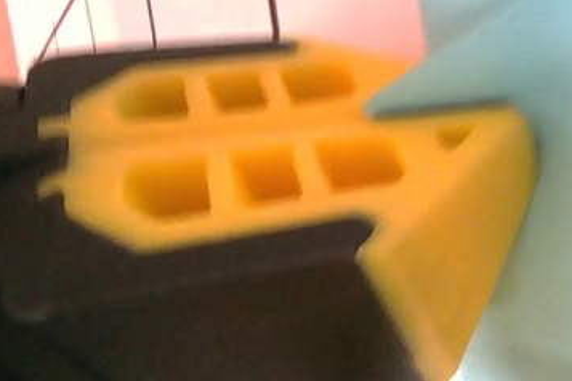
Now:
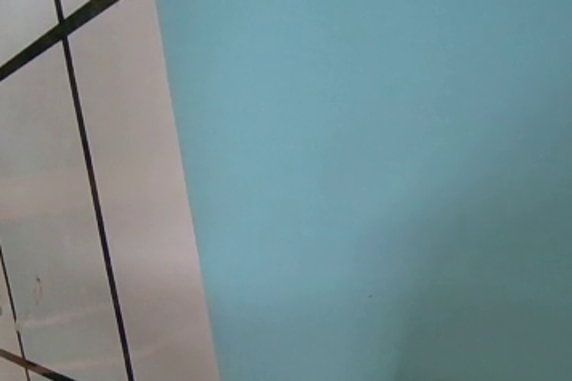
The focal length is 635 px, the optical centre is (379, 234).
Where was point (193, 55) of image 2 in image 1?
out of view
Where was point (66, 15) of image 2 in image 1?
out of view
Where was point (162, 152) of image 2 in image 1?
out of view
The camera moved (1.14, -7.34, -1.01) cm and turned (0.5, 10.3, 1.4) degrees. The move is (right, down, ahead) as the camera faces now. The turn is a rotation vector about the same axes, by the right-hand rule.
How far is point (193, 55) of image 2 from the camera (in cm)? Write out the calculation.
In image 1: out of view, so can't triangulate
Estimated depth ≈ 11.6 cm
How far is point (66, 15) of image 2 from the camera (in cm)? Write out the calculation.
In image 1: out of view, so can't triangulate
Estimated depth ≈ 15.2 cm
